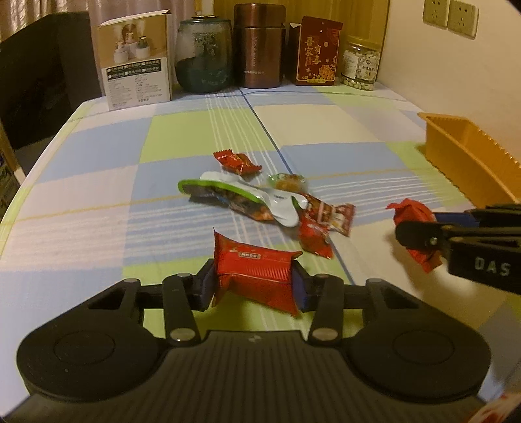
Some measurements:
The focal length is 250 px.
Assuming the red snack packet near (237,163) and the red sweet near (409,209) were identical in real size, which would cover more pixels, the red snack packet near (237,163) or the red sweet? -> The red sweet
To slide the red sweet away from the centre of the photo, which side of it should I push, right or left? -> Left
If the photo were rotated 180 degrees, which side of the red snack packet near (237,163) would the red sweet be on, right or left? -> Left
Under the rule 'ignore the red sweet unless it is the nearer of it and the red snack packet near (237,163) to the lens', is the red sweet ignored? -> No
